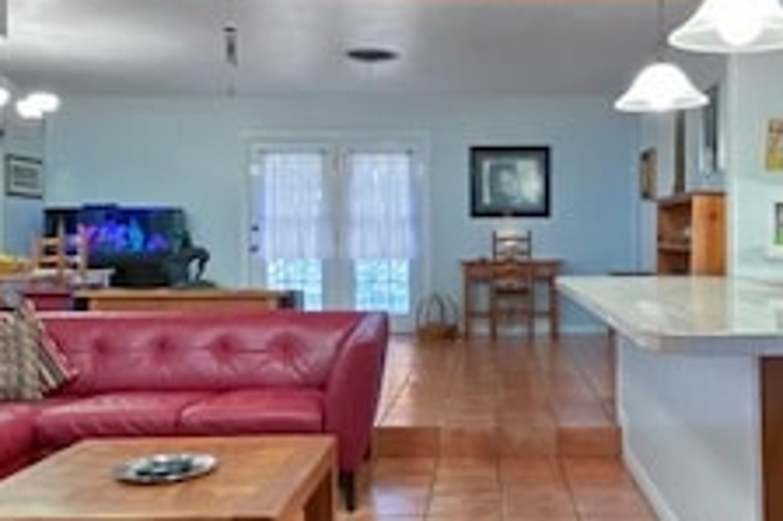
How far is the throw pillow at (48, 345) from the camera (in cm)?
396.5
